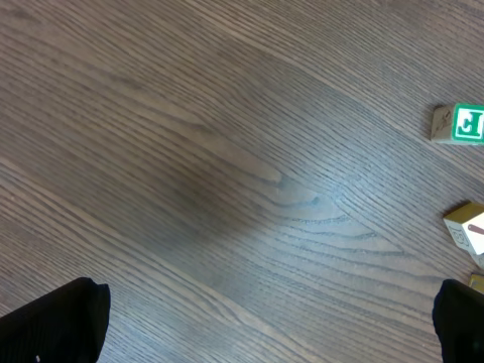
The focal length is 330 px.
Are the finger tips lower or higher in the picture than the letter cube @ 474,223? lower
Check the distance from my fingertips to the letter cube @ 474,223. 25.0 cm
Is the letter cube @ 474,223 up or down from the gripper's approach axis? down
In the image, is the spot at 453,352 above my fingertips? no
